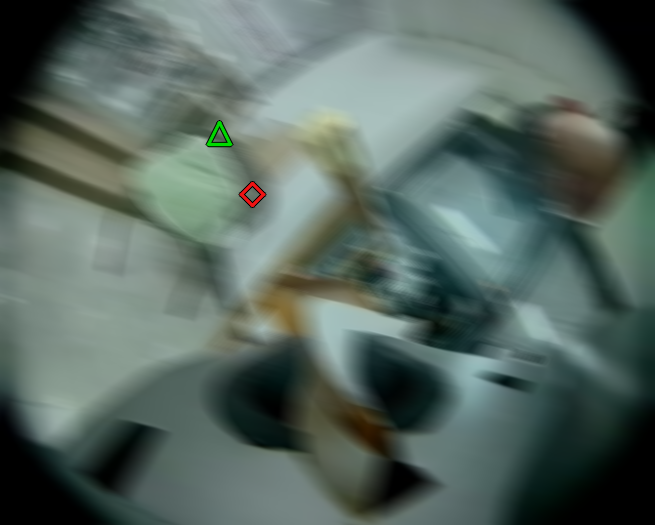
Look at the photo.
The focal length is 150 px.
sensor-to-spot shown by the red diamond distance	70.9 cm
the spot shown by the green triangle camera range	51.2 cm
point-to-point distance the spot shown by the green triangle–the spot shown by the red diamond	35.3 cm
